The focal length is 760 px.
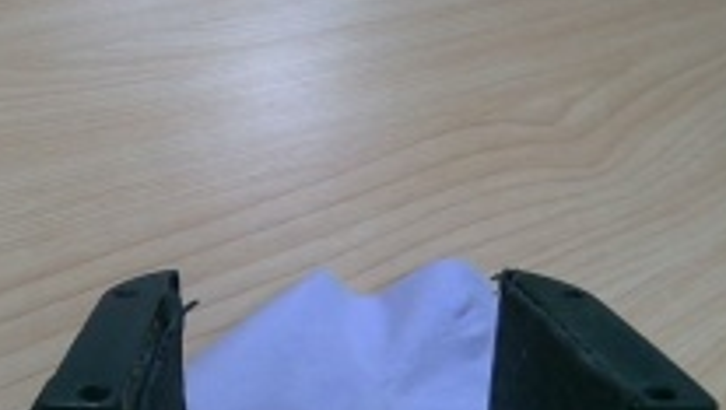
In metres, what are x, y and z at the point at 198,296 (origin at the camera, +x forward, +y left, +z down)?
(0.213, 0.047, 0.026)

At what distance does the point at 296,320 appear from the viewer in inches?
7.81

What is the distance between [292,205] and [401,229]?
1.41 inches

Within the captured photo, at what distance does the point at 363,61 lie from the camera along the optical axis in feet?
1.030

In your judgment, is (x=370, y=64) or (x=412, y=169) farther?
(x=370, y=64)

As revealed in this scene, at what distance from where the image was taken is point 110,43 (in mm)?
294

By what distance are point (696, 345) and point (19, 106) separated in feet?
0.761

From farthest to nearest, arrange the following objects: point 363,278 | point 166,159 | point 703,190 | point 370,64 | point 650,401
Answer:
point 370,64, point 703,190, point 166,159, point 363,278, point 650,401

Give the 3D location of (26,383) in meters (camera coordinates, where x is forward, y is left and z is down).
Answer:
(0.183, 0.086, 0.046)

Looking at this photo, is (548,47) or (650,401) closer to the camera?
(650,401)

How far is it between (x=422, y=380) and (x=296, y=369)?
3.4 centimetres

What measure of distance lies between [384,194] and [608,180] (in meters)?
0.083

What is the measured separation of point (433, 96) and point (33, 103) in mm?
148

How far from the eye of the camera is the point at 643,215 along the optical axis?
274mm

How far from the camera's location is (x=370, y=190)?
25.9 cm

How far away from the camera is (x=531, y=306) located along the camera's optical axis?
94mm

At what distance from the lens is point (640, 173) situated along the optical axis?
29.0cm

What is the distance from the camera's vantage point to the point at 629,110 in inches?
12.51

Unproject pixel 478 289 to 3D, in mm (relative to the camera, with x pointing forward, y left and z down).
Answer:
(217, -31, 24)

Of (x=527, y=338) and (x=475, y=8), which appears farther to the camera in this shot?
(x=475, y=8)

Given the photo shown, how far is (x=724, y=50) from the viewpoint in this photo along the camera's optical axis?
364 millimetres

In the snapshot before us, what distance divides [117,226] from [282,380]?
0.083 metres

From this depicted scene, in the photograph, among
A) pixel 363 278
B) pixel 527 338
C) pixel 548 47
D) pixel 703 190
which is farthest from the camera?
pixel 548 47
